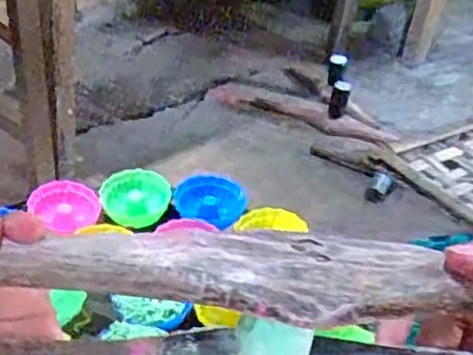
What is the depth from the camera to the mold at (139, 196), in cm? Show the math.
Opposite edges: (98, 196), (172, 196)
Physical size across the line of sight ≈ 6.6 cm
Size in pixels = 172 - 98 = 74 px
Focal length ≈ 660 px
Distance from the camera = focal length * physical size / size in pixels = 660 * 6.6 / 74 = 58.9 cm
